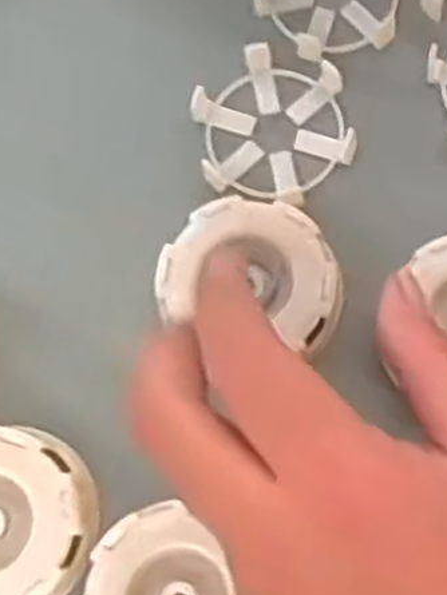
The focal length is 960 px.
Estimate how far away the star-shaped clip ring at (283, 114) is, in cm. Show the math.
Opposite edges: (191, 118), (346, 118)
Actual size ≈ 5.7 cm
Size in the image = 346 - 191 = 155 px
Distance = focal length × actual size / size in the image = 960 × 5.7 / 155 = 35.3 cm
